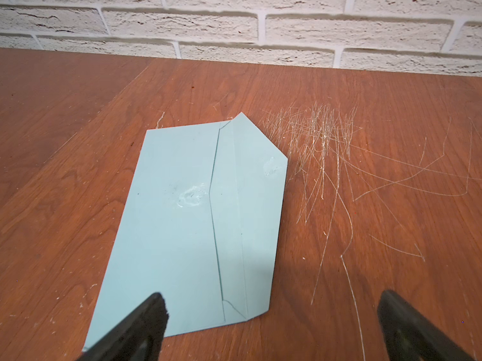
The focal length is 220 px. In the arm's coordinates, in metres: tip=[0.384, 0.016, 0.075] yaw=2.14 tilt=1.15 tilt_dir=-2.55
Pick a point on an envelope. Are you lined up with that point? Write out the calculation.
Envelope: at (193, 249)
Where the gripper would land, going straight down: (273, 327)
Error right in the image: about -0.067 m
Error up in the image: about 0.053 m
Image right, in the arm's axes = (cos(yaw), sin(yaw)) = (cos(2.14), sin(2.14)) = (-0.539, 0.842)
Image up, in the arm's axes = (-sin(yaw), cos(yaw)) = (-0.842, -0.539)
Move = error right * image right + error up * image up = -0.067 * (-0.539, 0.842) + 0.053 * (-0.842, -0.539) = (-0.009, -0.085) m
Target = tip + move = (0.384, 0.016) + (-0.009, -0.085) = (0.375, -0.069) m
Distance to move = sqrt((-0.009)^2 + (-0.085)^2) = 0.085 m
Lined up (within 0.02 m)? 0.085 >= 0.02, so no
